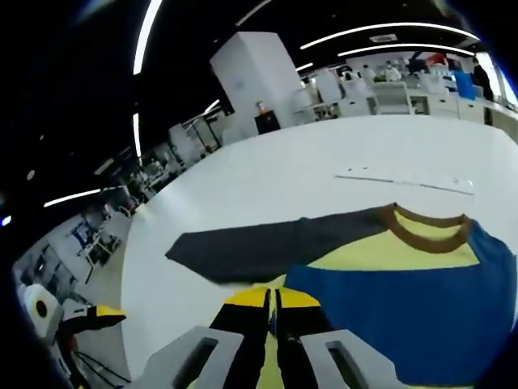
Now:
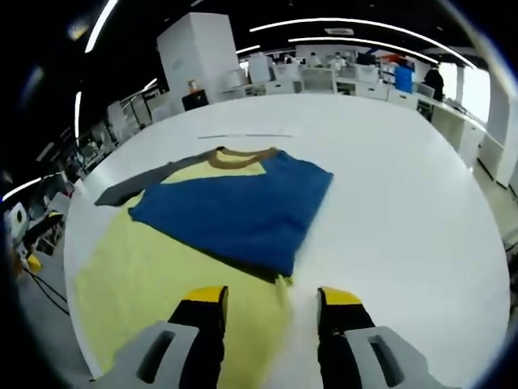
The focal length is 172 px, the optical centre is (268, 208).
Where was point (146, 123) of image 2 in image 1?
[211, 145]
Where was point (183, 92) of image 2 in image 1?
[251, 114]
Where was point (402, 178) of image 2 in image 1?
out of view
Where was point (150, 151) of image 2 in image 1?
[247, 186]
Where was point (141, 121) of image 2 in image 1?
[206, 143]
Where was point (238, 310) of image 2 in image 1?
out of view
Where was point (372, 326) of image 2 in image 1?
out of view
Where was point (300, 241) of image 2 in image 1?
out of view
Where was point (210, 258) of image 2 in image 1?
out of view
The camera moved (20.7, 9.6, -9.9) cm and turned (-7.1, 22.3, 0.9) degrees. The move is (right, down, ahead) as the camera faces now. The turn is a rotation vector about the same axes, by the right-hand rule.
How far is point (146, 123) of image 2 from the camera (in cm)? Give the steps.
Match in image 1: (211, 145)
Lens distortion: too large to triangulate
Depth by eye ~ 416.4 cm
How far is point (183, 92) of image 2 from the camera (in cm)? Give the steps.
Match in image 1: (251, 114)
Lens distortion: too large to triangulate
Depth by eye ~ 226.8 cm
